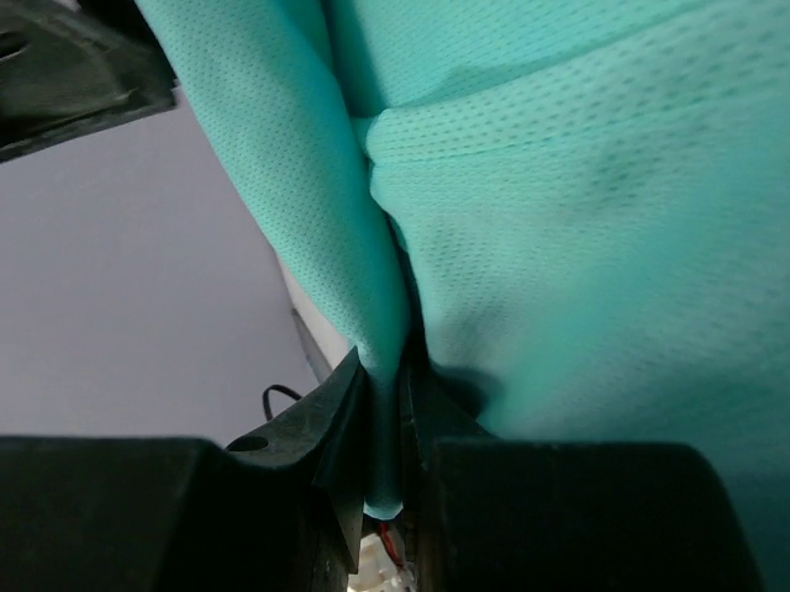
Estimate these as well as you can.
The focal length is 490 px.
(1) what's the side-to-side gap from the fingers to the fabric at (580, 157)
A rough figure will do.
Solution: right: 0.03 m
(2) Depth estimate for the fabric at (580, 157), please. A rough figure will do.
Solution: 0.06 m
